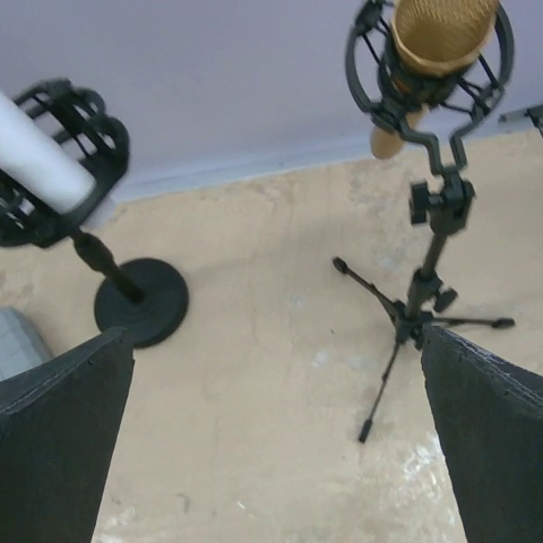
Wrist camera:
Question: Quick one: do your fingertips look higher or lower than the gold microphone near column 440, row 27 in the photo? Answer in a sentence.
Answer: The fingertips are lower in the photo.

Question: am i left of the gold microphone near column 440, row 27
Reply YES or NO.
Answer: YES

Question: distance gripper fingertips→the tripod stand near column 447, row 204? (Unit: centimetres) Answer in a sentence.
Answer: The gap is 17.2 centimeters.

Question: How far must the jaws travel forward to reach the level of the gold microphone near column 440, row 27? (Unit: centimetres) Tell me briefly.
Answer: Still 15.3 centimeters.

